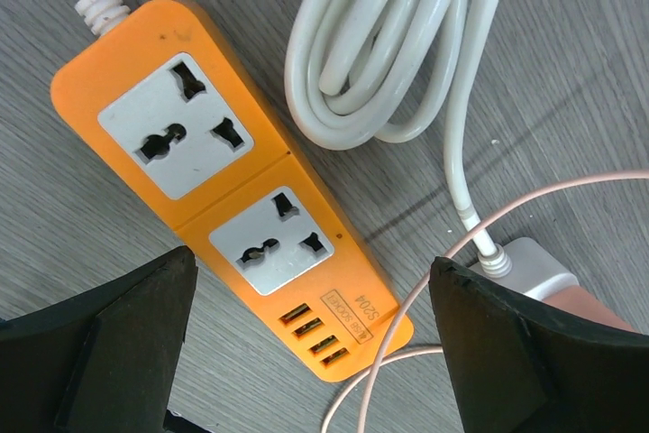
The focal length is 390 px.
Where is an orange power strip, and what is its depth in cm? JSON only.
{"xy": [157, 98], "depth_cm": 10.9}
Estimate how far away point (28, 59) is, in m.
0.129
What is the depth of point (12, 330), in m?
0.073
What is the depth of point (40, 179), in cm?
14.7
